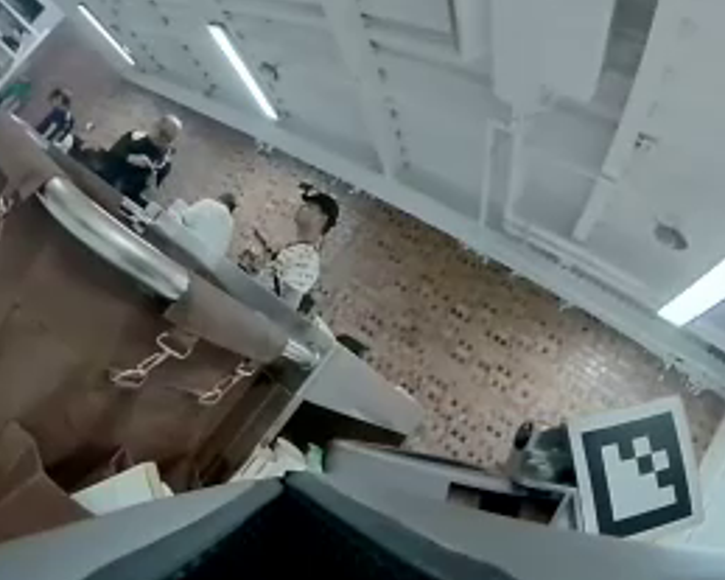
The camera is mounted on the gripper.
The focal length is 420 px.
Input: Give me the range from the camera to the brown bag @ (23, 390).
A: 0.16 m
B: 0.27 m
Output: B
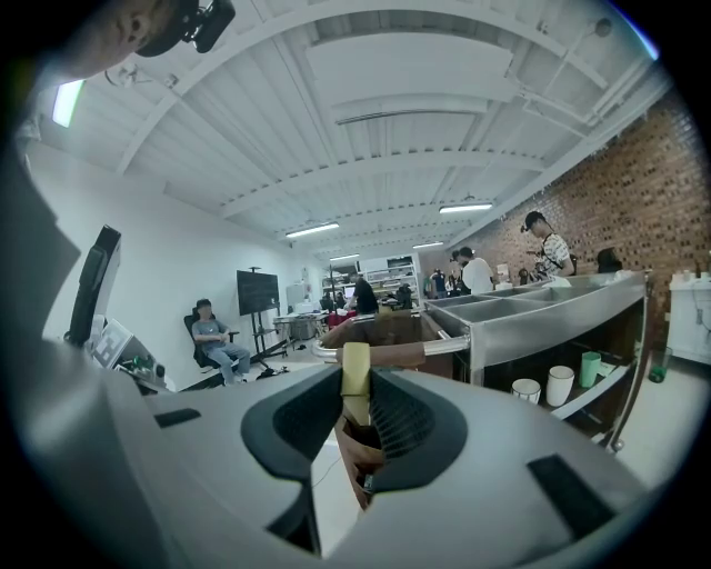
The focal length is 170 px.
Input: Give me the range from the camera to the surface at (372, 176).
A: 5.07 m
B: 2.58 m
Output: B
